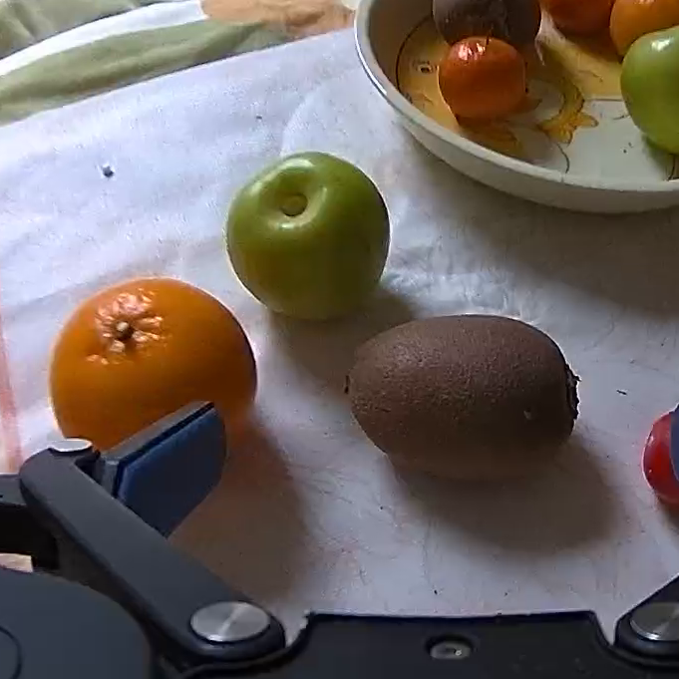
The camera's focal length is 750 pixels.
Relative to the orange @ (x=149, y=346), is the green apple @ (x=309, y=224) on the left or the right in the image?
Right
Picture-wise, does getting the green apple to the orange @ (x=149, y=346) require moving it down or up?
Down
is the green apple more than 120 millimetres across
No
